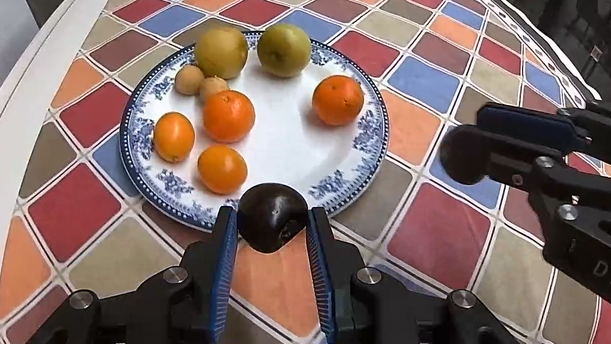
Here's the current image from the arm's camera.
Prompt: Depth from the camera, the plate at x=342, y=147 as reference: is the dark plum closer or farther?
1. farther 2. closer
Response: 2. closer

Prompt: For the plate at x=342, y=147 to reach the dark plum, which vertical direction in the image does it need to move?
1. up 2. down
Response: 2. down

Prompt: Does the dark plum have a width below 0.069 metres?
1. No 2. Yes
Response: 2. Yes

